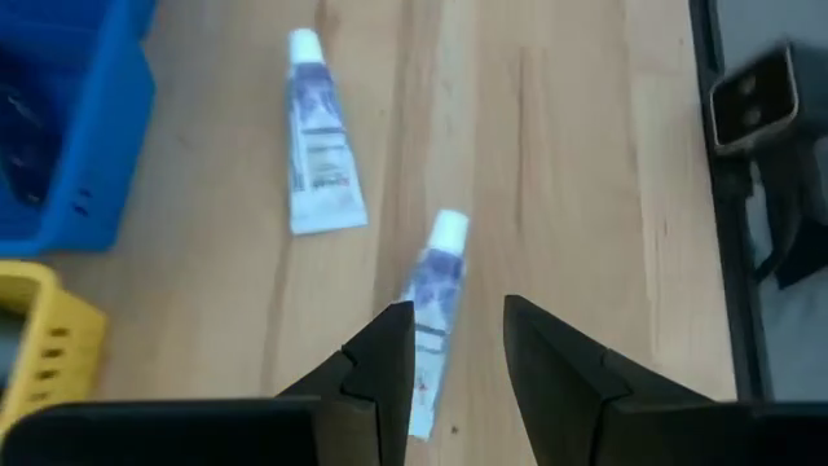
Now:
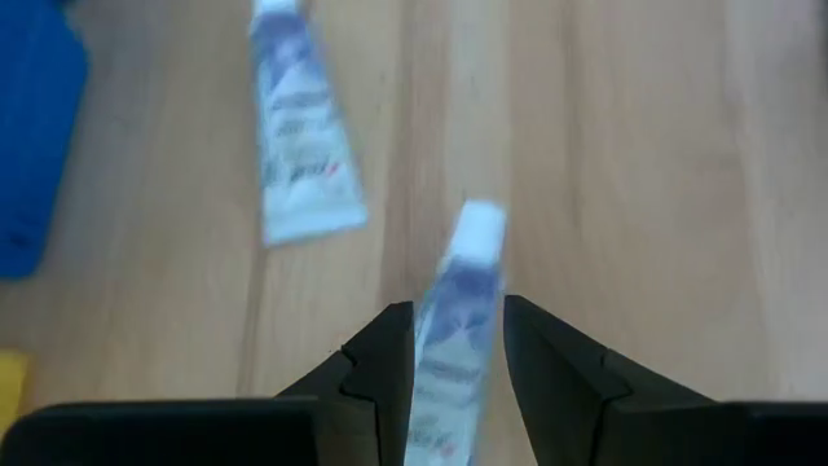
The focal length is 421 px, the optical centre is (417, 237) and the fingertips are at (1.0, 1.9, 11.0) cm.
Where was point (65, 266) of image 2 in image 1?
[133, 245]
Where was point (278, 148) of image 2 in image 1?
[306, 164]
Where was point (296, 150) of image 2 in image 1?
[319, 167]
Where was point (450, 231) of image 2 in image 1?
[429, 231]
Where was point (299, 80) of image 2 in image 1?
[323, 117]
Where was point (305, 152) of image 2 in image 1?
[325, 169]
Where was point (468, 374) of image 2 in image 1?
[438, 333]
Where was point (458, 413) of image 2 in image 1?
[431, 360]
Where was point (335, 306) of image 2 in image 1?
[342, 282]
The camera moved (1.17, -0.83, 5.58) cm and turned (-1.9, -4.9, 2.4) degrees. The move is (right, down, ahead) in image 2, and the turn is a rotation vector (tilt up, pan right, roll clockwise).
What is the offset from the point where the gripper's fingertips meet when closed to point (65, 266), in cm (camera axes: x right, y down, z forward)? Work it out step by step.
In image 1: (133, 245)
Lens distortion: small
Corrected for the turn = (133, 245) rotated by (1.9, 4.9, -2.4) degrees = (183, 242)
Shift in x = 183 - 65 = 118 px
Pixels from centre = 183 - 417 = -234 px
Depth = (focal length · move right - pixels from centre · move ahead) / shift = (421 · 1.17 - (-234) · 5.58) / 118 = (492.57 - (-1305.72)) / 118 = 1798.29 / 118 = 15.2 cm
Right of the camera ≈ -12.9 cm
Down from the camera ≈ 1.1 cm
From the fingertips = (right, down, depth) - fingertips = (-12.9, 1.1, 15.2) - (1.0, 1.9, 11.0) = (-13.9, -0.8, 4.2) cm
Between the fingers? no
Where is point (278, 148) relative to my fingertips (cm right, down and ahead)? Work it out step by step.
In image 1: (306, 164)
Lens distortion: small
Corrected for the turn = (306, 164) rotated by (1.9, 4.9, -2.4) degrees = (340, 155)
Shift in x = 340 - 278 = 62 px
Pixels from centre = 340 - 417 = -77 px
Depth = (focal length · move right - pixels from centre · move ahead) / shift = (421 · 1.17 - (-77) · 5.58) / 62 = (492.57 - (-429.66)) / 62 = 922.23 / 62 = 14.9 cm
Right of the camera = (x - centre x) · depth / focal length = (278 - 417) · 14.9 / 421 = -4.9 cm
Down from the camera = (y - centre y) · depth / focal length = (148 - 237) · 14.9 / 421 = -3.1 cm
From the fingertips = (right, down, depth) - fingertips = (-4.9, -3.1, 14.9) - (1.0, 1.9, 11.0) = (-5.9, -5.0, 3.9) cm
Between the fingers? no
